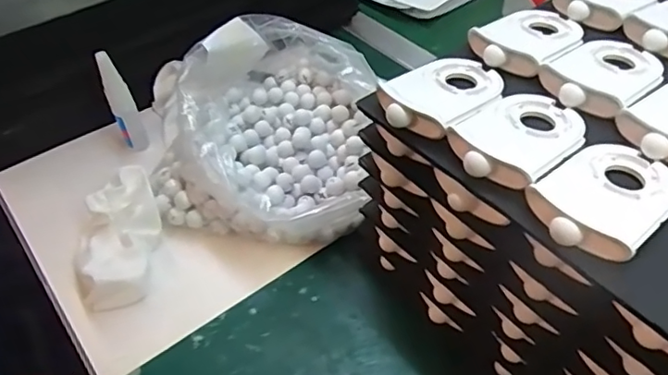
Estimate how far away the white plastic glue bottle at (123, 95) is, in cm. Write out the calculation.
Opposite edges: (99, 50), (142, 150)
Real size ~ 10.5 cm
Apparent size = sqrt((142 - 99)**2 + (150 - 50)**2) = 109 px
Focal length ~ 570 px
Distance = focal length * real size / apparent size = 570 * 10.5 / 109 = 54.9 cm
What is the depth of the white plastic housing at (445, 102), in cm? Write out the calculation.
Opposite edges: (387, 121), (500, 76)
Real size ~ 7.9 cm
Apparent size = sqrt((500 - 387)**2 + (121 - 76)**2) = 122 px
Distance = focal length * real size / apparent size = 570 * 7.9 / 122 = 36.9 cm
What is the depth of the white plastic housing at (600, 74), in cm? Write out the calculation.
Opposite edges: (539, 78), (663, 78)
Real size ~ 8.2 cm
Apparent size = 663 - 539 = 124 px
Distance = focal length * real size / apparent size = 570 * 8.2 / 124 = 37.7 cm
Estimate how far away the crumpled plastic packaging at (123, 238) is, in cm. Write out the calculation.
Opposite edges: (133, 165), (106, 310)
Real size ~ 12.5 cm
Apparent size = sqrt((133 - 106)**2 + (310 - 165)**2) = 147 px
Distance = focal length * real size / apparent size = 570 * 12.5 / 147 = 48.5 cm
